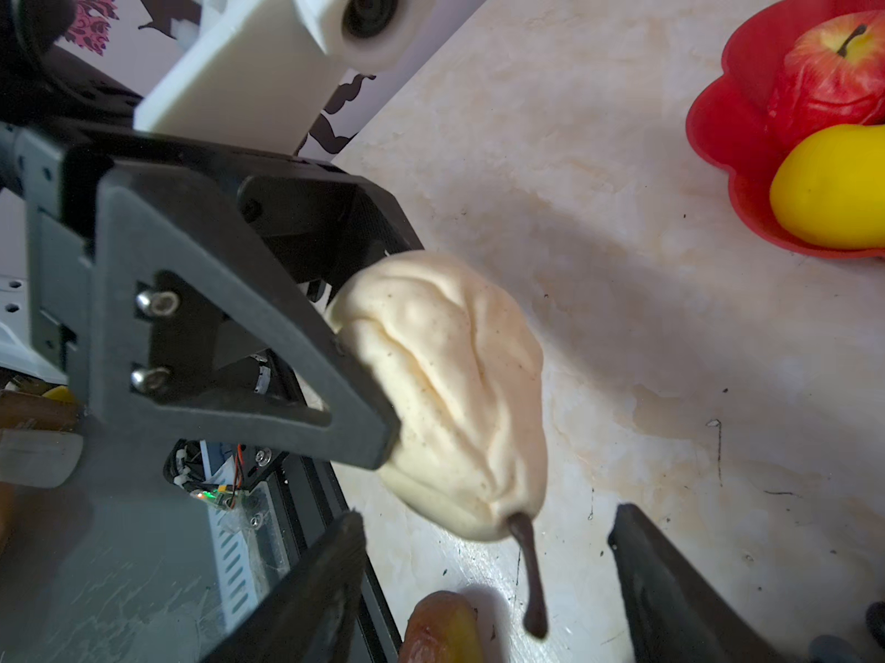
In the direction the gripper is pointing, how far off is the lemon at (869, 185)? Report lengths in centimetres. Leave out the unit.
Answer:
12.4
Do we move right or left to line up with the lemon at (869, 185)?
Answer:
right
